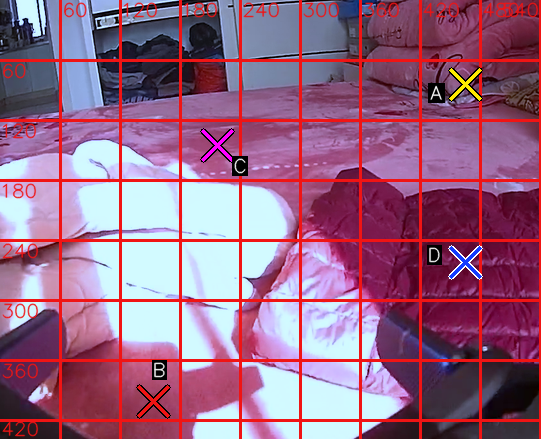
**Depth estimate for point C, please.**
It's about 91.5 centimeters away.

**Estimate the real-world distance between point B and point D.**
Somewhere around 25.8 centimeters.

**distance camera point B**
Around 32.0 centimeters.

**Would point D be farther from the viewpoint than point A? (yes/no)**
No.

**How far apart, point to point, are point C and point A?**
Close to 66.6 centimeters.

